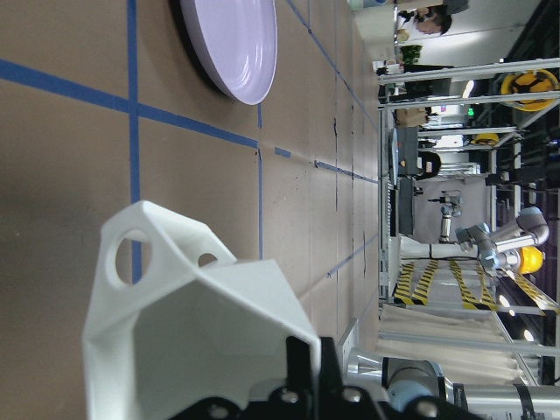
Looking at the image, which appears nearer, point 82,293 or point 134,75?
point 82,293

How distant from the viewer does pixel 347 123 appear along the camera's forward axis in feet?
3.662

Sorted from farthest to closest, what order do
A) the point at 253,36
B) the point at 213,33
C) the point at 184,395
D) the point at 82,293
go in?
1. the point at 253,36
2. the point at 213,33
3. the point at 82,293
4. the point at 184,395

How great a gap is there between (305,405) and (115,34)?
0.870 feet

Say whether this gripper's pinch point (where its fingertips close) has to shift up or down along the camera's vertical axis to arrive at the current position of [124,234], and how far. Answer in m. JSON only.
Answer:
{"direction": "up", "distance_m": 0.049}

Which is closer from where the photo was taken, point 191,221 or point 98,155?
point 191,221

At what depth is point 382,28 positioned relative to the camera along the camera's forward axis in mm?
1414

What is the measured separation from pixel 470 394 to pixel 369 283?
756 mm

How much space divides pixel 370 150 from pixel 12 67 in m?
1.509

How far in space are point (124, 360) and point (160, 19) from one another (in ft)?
0.876

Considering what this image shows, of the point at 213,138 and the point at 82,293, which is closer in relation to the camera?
the point at 82,293

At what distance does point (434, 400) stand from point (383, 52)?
1.618m

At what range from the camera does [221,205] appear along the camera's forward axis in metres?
0.422

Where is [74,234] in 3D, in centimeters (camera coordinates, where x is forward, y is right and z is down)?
(24.2, -12.5, 1.5)

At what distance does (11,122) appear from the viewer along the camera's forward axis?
0.204 meters

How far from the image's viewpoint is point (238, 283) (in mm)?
144

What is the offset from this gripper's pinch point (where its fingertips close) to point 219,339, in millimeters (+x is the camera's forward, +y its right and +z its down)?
(53, -46, 10)

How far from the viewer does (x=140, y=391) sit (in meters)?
0.168

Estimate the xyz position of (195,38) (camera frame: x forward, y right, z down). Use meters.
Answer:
(0.338, -0.074, -0.143)

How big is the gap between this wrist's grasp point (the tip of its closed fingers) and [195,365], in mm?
69

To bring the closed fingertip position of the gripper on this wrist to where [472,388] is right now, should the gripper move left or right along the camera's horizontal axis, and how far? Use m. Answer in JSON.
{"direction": "right", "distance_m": 0.399}

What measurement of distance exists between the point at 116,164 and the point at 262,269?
5.98 inches

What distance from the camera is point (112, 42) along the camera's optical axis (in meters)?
0.271

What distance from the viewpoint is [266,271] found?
7.15 inches

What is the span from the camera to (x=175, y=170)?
0.341 m

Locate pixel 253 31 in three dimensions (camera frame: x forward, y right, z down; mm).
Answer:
(477, -36, -209)

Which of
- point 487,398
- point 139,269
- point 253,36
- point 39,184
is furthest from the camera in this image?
point 487,398
